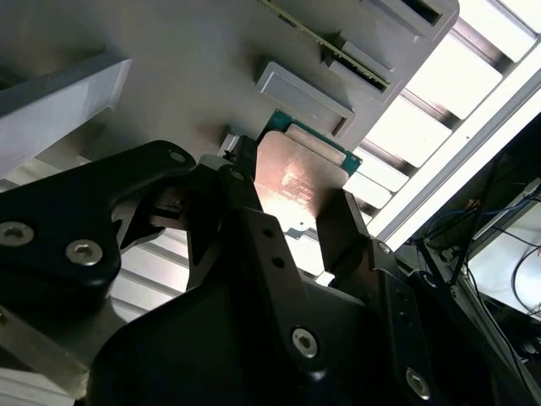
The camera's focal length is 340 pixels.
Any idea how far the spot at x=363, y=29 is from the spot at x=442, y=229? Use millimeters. 1211
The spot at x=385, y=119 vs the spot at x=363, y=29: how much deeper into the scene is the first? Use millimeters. 34
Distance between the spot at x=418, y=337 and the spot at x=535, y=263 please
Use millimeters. 1473
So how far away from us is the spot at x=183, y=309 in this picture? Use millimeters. 67
